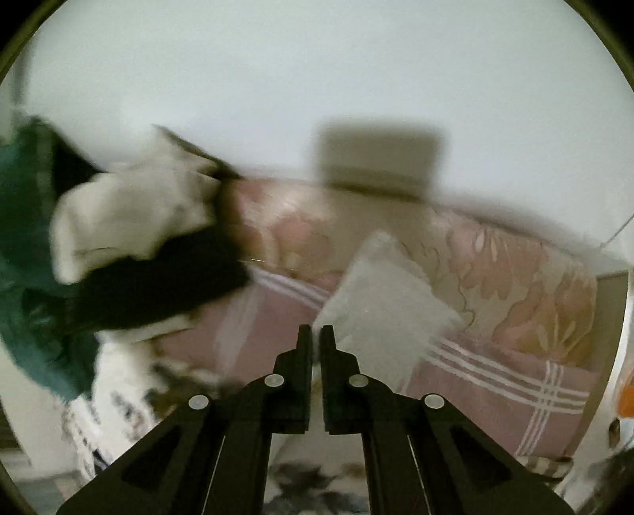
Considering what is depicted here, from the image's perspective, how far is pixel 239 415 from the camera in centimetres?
5.7

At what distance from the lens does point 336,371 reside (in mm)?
84

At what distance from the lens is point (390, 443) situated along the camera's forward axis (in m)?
0.049

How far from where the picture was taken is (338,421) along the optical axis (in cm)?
6.6

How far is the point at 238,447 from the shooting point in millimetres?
47

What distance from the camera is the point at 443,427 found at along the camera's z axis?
52 millimetres
